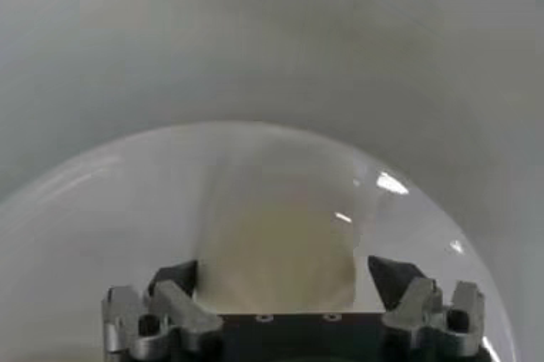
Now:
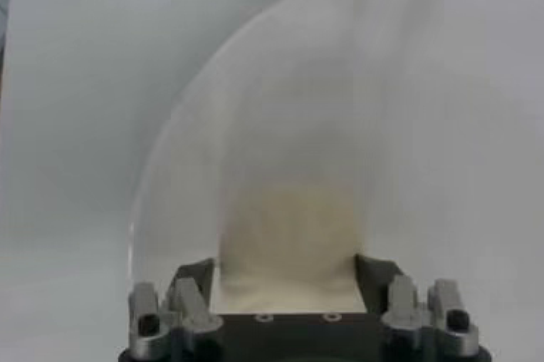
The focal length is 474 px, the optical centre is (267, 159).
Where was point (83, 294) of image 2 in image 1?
out of view
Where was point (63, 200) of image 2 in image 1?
out of view
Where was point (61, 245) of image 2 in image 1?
out of view
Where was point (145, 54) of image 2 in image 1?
out of view
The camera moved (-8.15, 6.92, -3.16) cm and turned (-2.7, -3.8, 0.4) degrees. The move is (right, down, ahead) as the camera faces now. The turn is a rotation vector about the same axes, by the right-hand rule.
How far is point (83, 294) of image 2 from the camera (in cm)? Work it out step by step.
In image 1: out of view, so can't triangulate
Depth ≈ 25.8 cm
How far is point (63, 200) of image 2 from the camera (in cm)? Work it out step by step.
In image 1: out of view, so can't triangulate
Depth ≈ 25.3 cm
